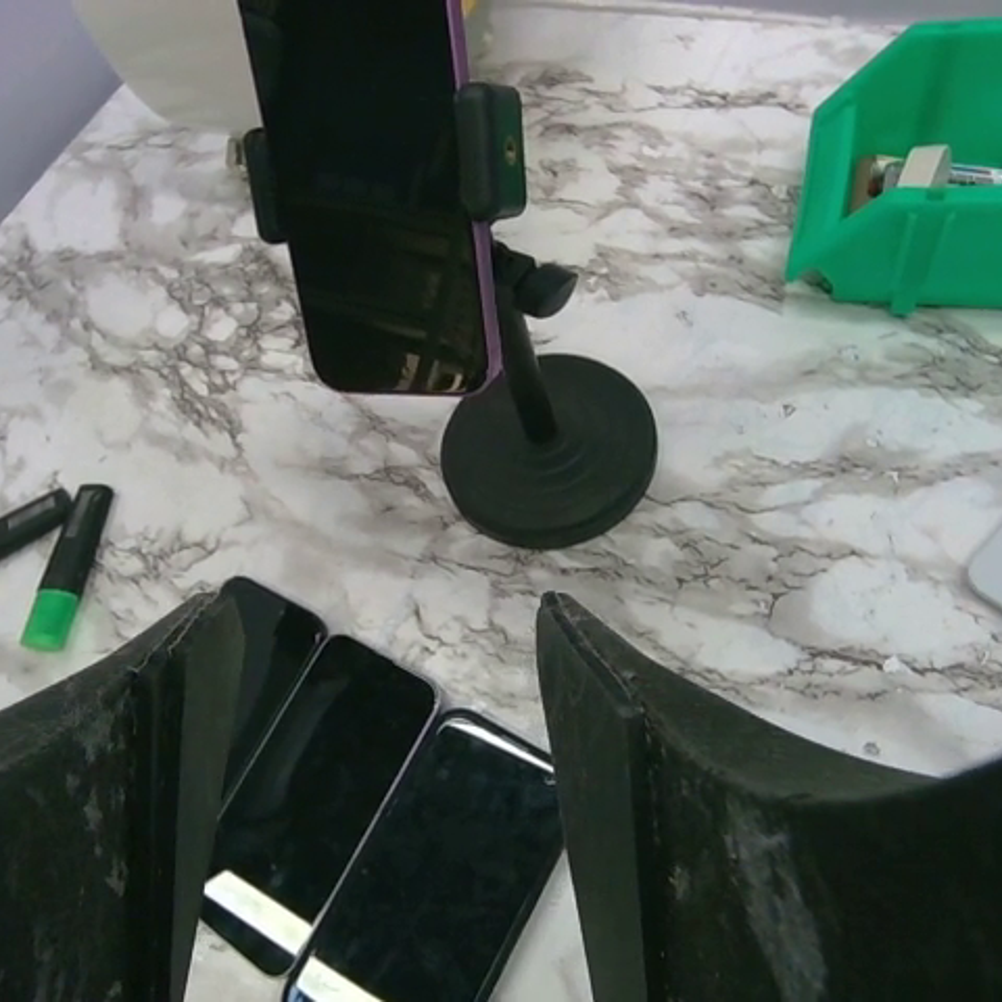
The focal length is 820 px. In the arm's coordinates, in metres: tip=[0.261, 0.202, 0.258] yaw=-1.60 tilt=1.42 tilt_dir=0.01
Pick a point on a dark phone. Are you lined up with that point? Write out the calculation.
Dark phone: pixel (360, 78)
Going straight down, the gripper lands at: (563, 834)
Gap right in the image: about -0.007 m
Gap up in the image: about 0.164 m
Image right, in the arm's axes = (cos(yaw), sin(yaw)) = (cos(-1.60), sin(-1.60)) = (-0.029, -1.000)
Image up, in the arm's axes = (-sin(yaw), cos(yaw)) = (1.000, -0.029)
Move = gap right * image right + gap up * image up = -0.007 * (-0.029, -1.000) + 0.164 * (1.000, -0.029) = (0.164, 0.002) m
Goal = tip + move = (0.261, 0.202) + (0.164, 0.002) = (0.425, 0.204) m
Distance to move = sqrt(0.164^2 + 0.002^2) = 0.164 m
Lined up (within 0.02 m)? 0.164 >= 0.02, so no
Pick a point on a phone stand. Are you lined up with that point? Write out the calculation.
Phone stand: pixel (550, 449)
Going straight down, the gripper lands at: (563, 834)
Gap right in the image: about 0.016 m
Gap up in the image: about 0.180 m
Image right, in the arm's axes = (cos(yaw), sin(yaw)) = (cos(-1.60), sin(-1.60)) = (-0.029, -1.000)
Image up, in the arm's axes = (-sin(yaw), cos(yaw)) = (1.000, -0.029)
Move = gap right * image right + gap up * image up = 0.016 * (-0.029, -1.000) + 0.180 * (1.000, -0.029) = (0.180, -0.021) m
Goal = tip + move = (0.261, 0.202) + (0.180, -0.021) = (0.441, 0.181) m
Distance to move = sqrt(0.180^2 + (-0.021)^2) = 0.181 m
Lined up (within 0.02 m)? 0.181 >= 0.02, so no
